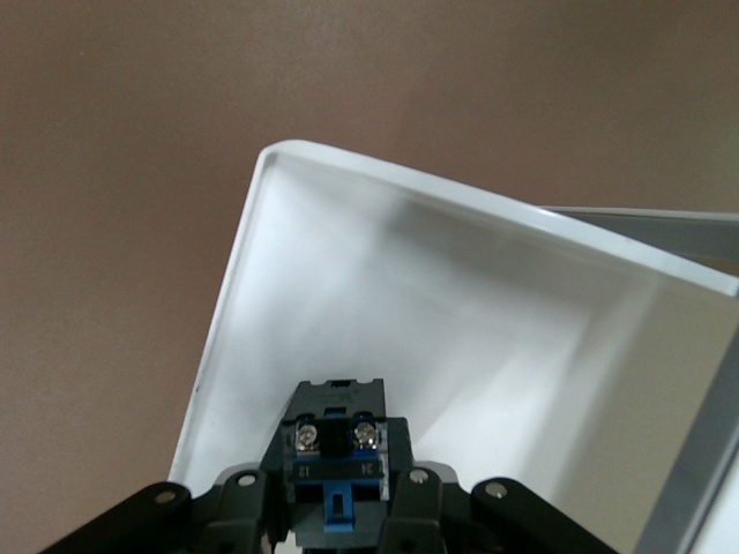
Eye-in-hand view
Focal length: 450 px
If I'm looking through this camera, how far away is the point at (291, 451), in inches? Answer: It's about 4.9 inches away.
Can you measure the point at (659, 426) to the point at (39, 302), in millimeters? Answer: It's about 391 millimeters.
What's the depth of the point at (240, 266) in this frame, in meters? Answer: Looks like 0.138 meters.
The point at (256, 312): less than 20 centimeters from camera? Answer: Yep
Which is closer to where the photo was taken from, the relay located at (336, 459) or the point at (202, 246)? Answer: The relay located at (336, 459) is closer.
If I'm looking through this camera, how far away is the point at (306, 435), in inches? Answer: 4.8 inches or so.
